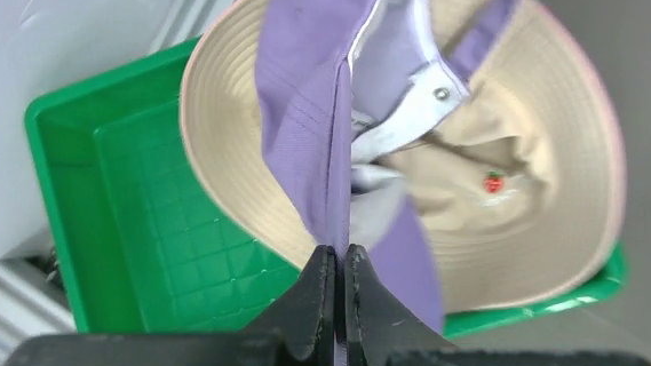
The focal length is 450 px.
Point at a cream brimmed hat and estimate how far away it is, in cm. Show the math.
Pixel: (466, 160)
Endpoints: (218, 203), (580, 50)
Apparent size = √((580 - 218)² + (203 - 50)²) = 393 px
Actual size ≈ 26.0 cm
Depth = focal length × actual size / apparent size = 450 × 26.0 / 393 = 29.8 cm
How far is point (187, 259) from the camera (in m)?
0.374
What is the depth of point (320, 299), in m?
0.096
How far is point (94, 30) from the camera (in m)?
0.375
